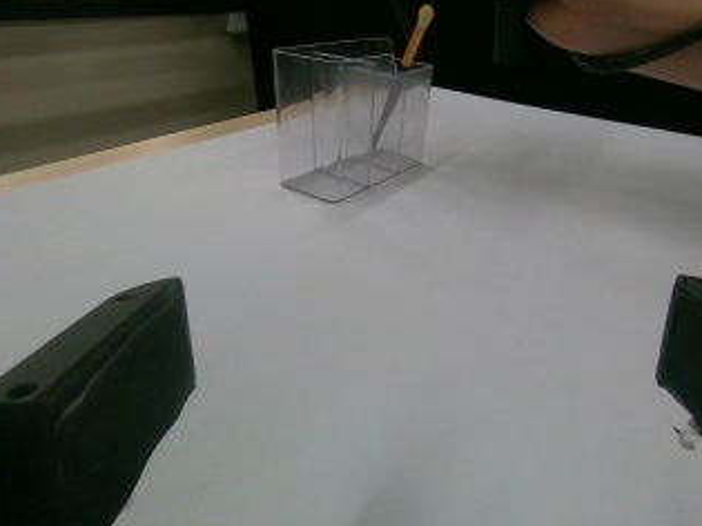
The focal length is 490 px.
What's the depth to pixel column 217, row 252 (m)?
0.300 metres
Which one is farther, camera-wise: pixel column 83, row 493 or pixel column 442, row 500?
pixel column 442, row 500
Depth to pixel column 192, row 101, please. (Unit: m)
1.642 metres
For the log: distance between pixel column 83, row 493 and pixel column 90, row 148 (m)?
1.622 metres
Camera-wise, pixel column 90, row 148 or pixel column 611, row 437, which is closer?
pixel column 611, row 437
What depth does the camera see pixel column 656, row 420 at (m)?
0.194 metres
